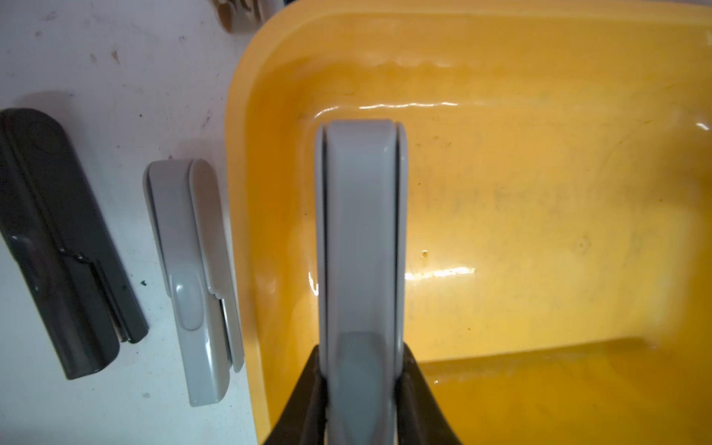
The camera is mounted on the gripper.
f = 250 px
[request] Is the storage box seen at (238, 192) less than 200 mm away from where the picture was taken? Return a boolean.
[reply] true
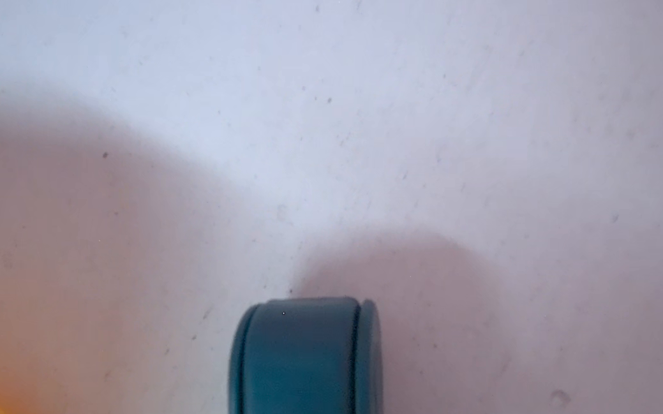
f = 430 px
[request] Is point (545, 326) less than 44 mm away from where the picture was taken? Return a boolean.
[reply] false
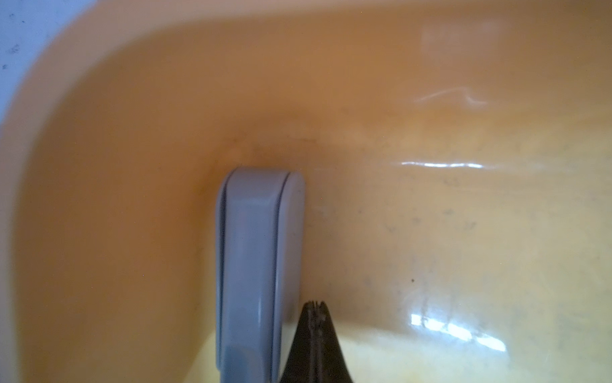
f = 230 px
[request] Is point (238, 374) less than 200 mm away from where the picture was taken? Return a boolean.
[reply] true
